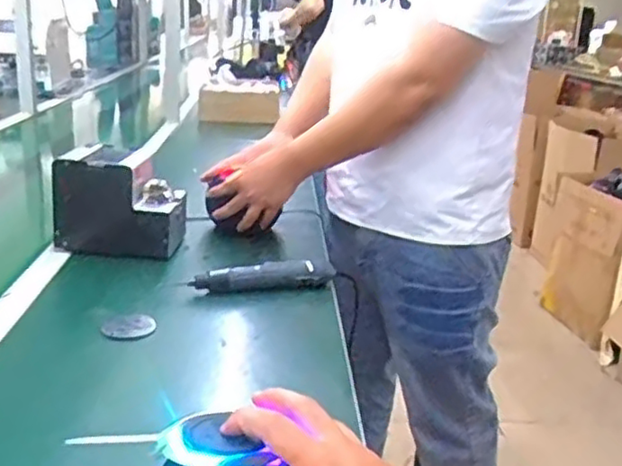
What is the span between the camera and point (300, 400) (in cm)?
48.6

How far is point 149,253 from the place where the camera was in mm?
1067

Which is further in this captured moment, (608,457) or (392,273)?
(608,457)

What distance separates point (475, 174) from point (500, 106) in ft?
0.431

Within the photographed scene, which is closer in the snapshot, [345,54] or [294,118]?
[345,54]

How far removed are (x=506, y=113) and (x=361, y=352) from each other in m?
0.607

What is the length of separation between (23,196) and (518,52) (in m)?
1.948

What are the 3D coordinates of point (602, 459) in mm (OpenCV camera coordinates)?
(930, 723, 2131)

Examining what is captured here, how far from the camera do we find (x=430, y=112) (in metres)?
1.086

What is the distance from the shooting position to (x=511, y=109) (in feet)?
3.722

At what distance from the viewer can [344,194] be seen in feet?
4.173

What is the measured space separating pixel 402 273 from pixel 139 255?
18.23 inches

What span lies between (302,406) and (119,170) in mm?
629

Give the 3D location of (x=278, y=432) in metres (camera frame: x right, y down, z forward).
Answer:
(-0.021, 0.130, 0.447)

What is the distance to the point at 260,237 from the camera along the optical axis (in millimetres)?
1233

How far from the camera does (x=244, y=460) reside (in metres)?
0.451

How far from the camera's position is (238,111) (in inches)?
90.64

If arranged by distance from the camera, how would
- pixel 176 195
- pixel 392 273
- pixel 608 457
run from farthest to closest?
1. pixel 608 457
2. pixel 392 273
3. pixel 176 195

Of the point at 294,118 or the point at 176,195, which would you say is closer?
the point at 176,195

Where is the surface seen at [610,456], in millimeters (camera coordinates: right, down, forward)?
(957, 715, 2131)

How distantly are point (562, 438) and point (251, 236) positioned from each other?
4.911 feet

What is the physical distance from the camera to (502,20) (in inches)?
38.79

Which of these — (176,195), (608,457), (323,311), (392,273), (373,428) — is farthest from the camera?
(608,457)
